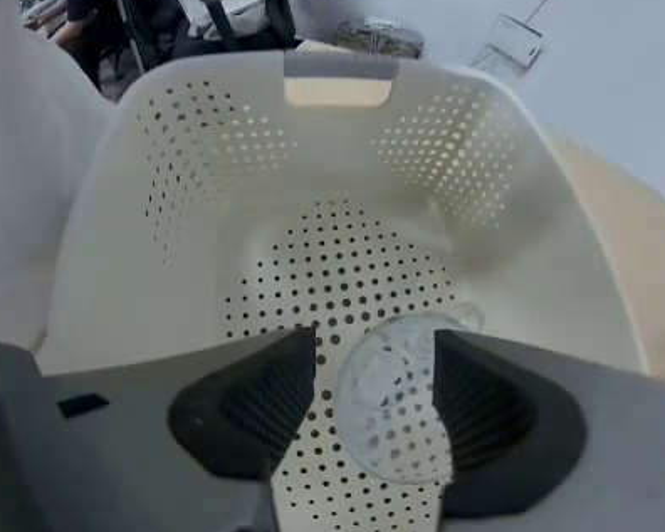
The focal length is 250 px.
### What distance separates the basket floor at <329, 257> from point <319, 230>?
0.030 m

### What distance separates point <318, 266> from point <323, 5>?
1.582 m

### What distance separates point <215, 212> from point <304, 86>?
0.152 m

